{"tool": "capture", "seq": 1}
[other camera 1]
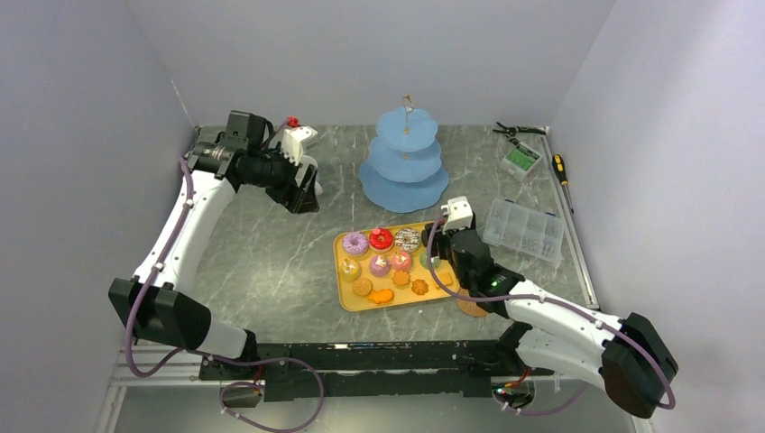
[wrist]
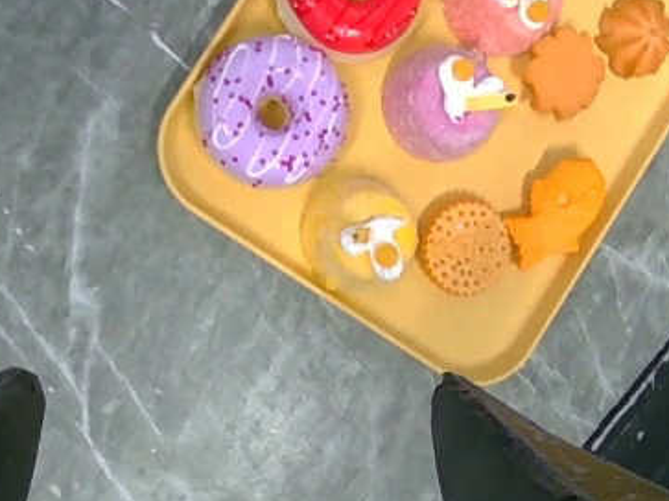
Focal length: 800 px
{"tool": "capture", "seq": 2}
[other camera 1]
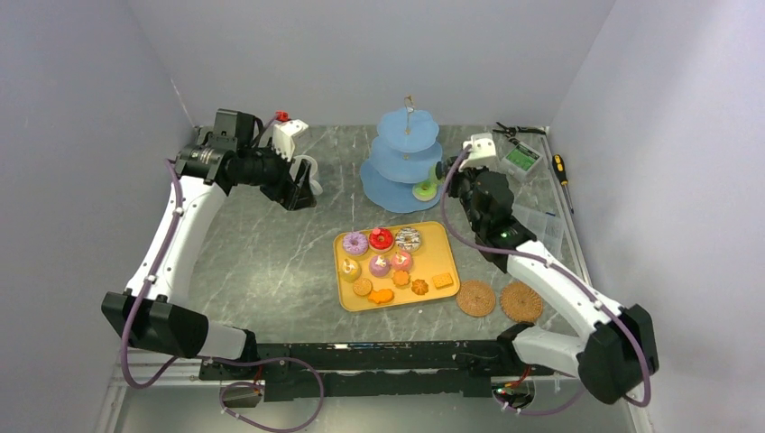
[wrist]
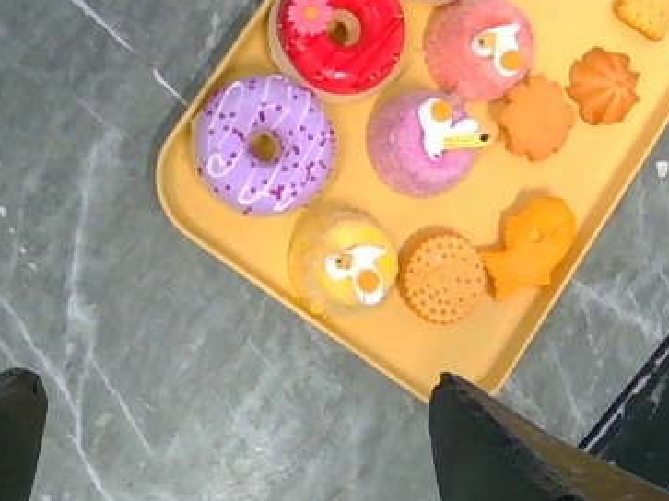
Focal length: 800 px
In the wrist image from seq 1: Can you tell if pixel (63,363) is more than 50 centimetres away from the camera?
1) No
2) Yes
1) No
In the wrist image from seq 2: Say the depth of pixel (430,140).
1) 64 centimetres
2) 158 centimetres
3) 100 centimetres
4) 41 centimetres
4) 41 centimetres
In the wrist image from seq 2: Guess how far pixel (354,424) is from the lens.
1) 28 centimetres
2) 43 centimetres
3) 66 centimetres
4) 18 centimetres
2) 43 centimetres
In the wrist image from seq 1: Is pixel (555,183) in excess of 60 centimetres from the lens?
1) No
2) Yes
1) No
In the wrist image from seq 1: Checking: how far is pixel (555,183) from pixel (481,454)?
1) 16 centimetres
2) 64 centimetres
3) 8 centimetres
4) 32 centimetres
4) 32 centimetres
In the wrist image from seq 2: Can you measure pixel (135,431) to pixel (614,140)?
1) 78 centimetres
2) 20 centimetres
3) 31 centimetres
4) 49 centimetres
3) 31 centimetres
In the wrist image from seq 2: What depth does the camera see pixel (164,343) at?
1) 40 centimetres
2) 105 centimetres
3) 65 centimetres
1) 40 centimetres
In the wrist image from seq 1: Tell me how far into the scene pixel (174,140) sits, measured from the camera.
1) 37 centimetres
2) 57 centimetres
1) 37 centimetres
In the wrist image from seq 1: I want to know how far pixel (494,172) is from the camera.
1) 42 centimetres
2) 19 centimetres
1) 42 centimetres
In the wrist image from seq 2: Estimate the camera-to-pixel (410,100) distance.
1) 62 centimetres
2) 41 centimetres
2) 41 centimetres
